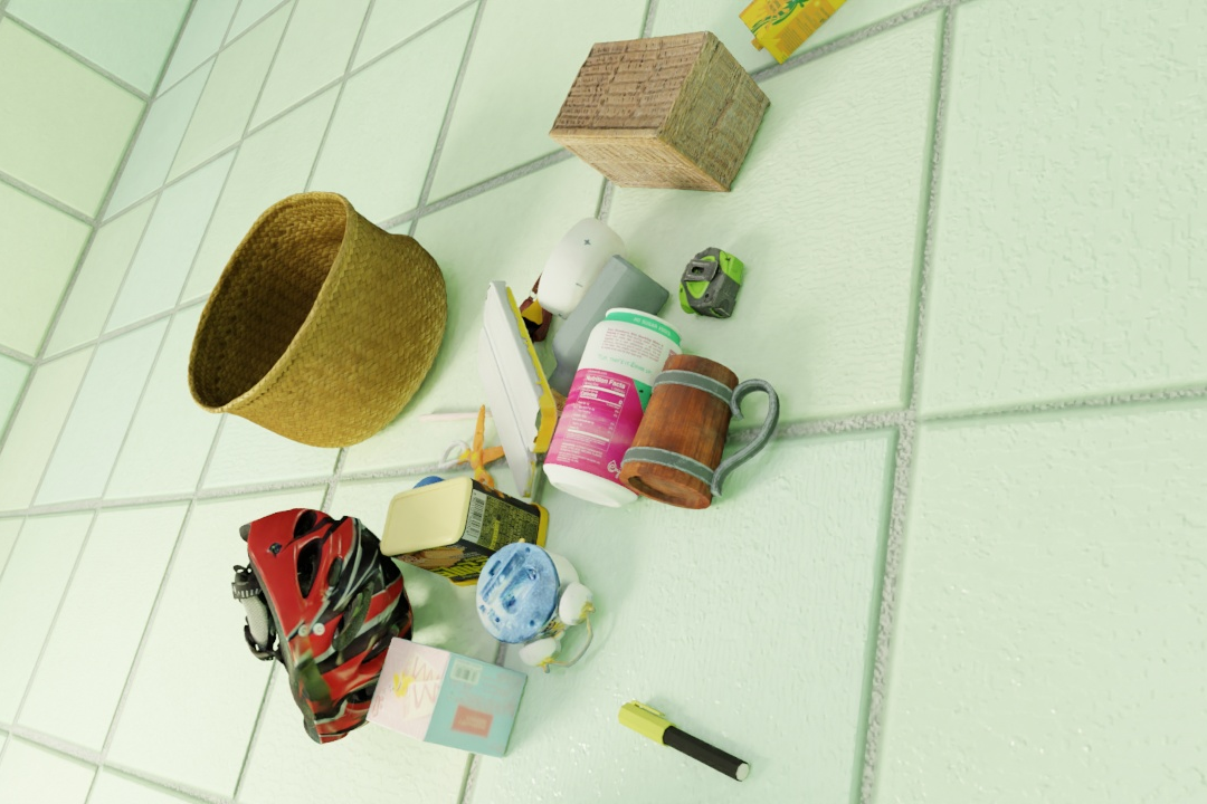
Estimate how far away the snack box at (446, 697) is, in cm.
92.0
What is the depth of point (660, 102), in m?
0.978
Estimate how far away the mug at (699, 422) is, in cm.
85.2
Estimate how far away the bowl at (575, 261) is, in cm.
103.0
